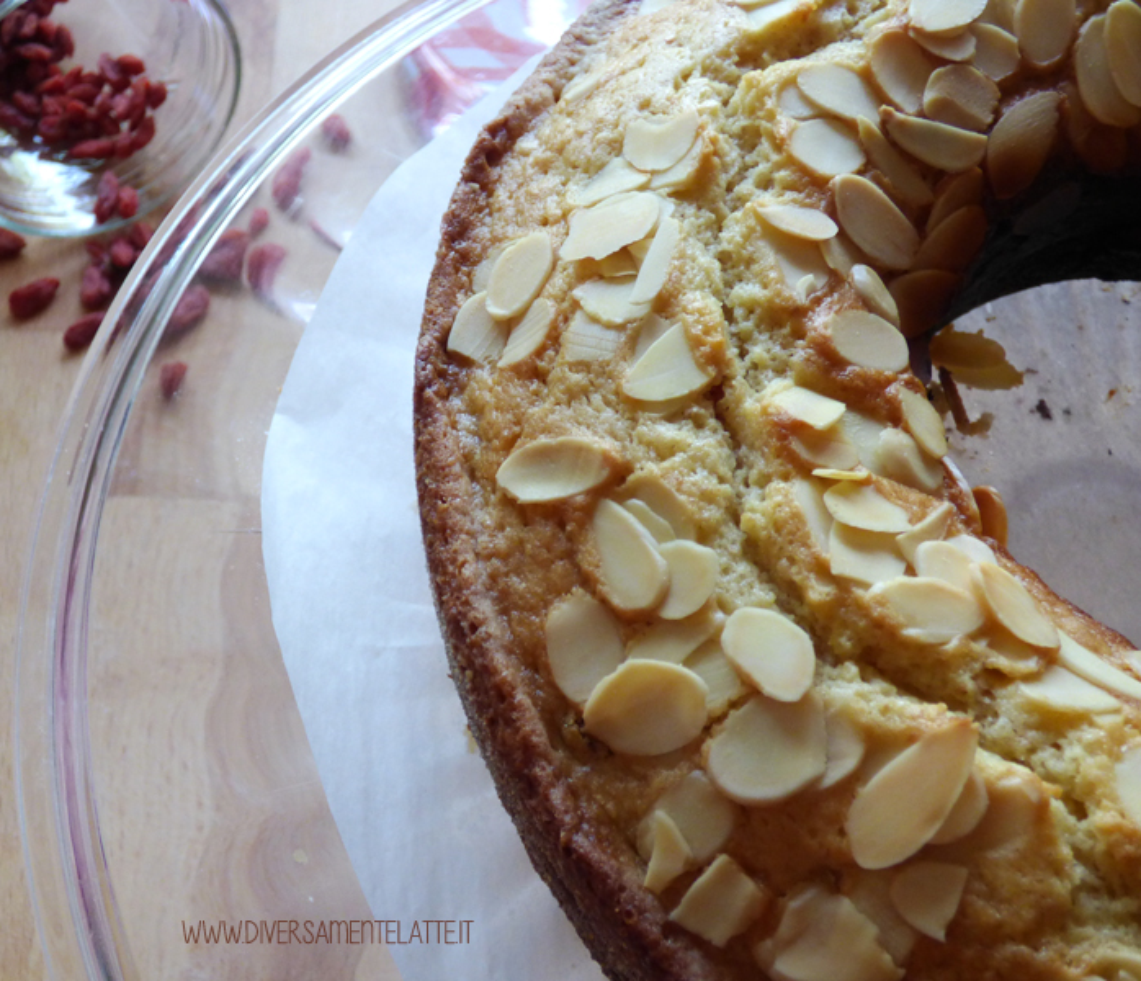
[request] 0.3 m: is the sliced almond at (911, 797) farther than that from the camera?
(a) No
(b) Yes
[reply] (a) No
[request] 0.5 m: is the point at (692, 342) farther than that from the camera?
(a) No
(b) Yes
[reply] (a) No
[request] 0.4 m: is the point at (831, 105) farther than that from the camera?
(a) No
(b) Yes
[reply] (a) No
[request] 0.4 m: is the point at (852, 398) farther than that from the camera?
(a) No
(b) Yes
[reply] (a) No
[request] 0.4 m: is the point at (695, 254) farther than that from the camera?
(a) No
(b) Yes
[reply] (a) No
